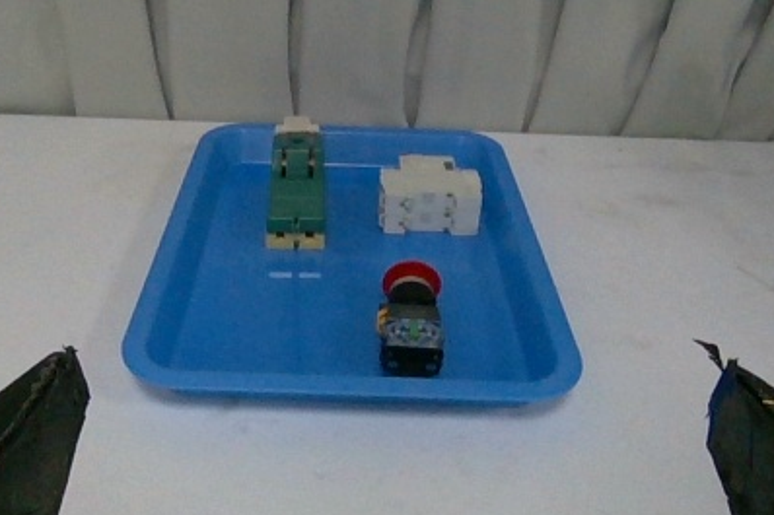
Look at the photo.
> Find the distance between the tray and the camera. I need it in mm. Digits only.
489
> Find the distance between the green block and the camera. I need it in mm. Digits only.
587
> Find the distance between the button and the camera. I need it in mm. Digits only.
461
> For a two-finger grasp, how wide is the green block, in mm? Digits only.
43
